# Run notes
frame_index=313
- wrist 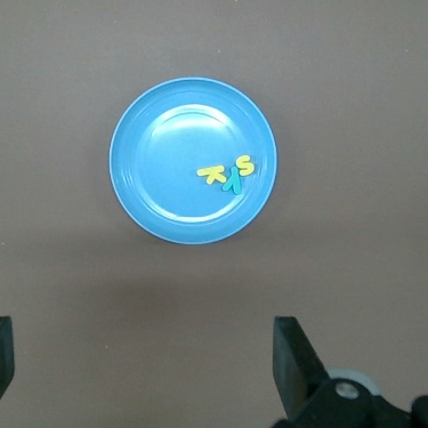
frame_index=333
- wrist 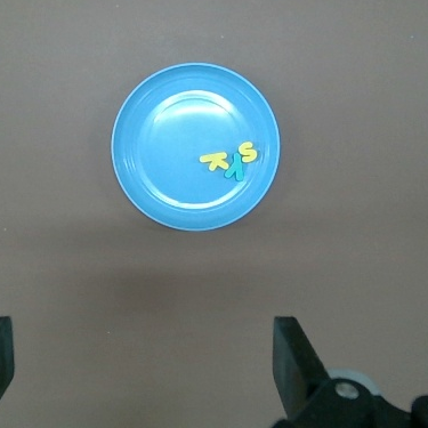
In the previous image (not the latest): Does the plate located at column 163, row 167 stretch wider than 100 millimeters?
Yes
